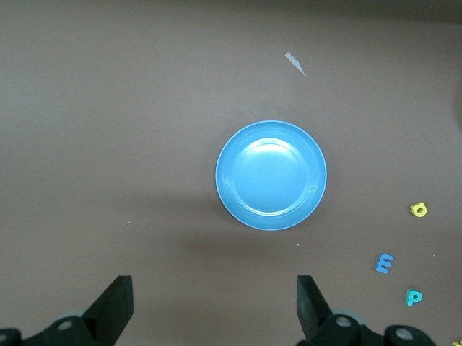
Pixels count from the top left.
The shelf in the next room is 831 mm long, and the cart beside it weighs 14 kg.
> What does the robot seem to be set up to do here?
It seems to be set up to pick up or move items on the surface, such as the plate or the small letters.
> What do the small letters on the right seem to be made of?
They seem to be made of plastic or foam.
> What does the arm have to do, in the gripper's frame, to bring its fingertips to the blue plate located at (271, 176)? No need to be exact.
8 centimetres to the right / 3 centimetres up / 36 centimetres forward
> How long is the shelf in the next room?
The shelf in the next room is 831 mm long.
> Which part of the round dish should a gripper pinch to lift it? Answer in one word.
Rim
